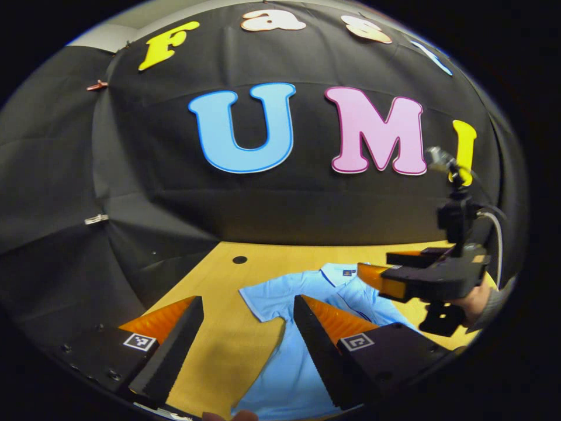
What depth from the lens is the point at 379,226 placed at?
623 mm

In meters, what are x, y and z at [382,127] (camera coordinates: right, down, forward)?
(0.350, -0.304, 0.494)

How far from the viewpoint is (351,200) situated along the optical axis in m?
0.615

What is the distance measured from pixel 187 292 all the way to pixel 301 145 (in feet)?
2.013

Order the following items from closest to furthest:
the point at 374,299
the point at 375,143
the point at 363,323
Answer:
the point at 363,323 → the point at 374,299 → the point at 375,143

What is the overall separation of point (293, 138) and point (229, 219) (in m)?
0.388

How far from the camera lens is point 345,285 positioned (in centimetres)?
48.4

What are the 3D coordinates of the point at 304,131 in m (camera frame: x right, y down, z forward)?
(0.082, -0.275, 0.528)

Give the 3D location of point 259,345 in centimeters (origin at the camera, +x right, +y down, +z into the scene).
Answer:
(-2.8, 32.2, 29.7)

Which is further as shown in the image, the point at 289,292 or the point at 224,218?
the point at 224,218

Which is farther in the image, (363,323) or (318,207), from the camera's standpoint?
(318,207)

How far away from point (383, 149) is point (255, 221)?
52.9cm

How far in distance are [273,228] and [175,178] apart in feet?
1.370

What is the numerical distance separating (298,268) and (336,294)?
0.595ft

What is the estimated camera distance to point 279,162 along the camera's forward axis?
0.563 meters

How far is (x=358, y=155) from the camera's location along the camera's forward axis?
0.539 metres

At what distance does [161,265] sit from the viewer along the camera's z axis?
64.9 cm

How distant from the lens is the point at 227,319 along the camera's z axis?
36.9cm

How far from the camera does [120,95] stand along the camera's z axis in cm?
41.8

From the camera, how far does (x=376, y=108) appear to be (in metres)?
0.474

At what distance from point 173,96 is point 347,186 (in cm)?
71.6

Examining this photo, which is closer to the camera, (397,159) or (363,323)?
(363,323)

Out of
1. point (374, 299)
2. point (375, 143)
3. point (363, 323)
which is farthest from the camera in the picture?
point (375, 143)
